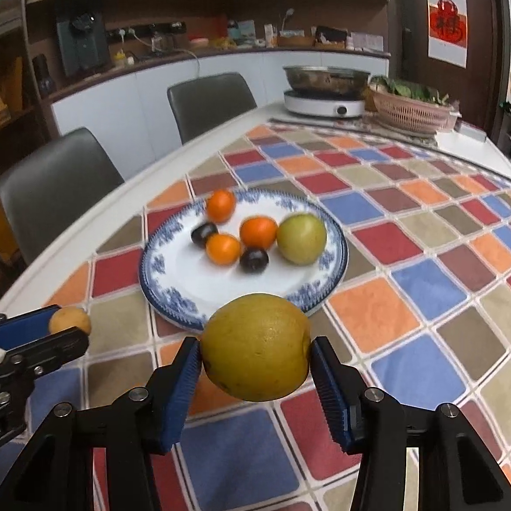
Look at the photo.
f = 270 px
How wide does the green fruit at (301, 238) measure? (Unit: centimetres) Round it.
I'd put it at 5 centimetres.
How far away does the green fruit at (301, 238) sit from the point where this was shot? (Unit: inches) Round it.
The camera is 10 inches from the green fruit at (301, 238).
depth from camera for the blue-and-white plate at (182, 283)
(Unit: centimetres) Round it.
26 centimetres or so.
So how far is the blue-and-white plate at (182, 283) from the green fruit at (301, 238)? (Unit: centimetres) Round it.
My estimate is 12 centimetres.
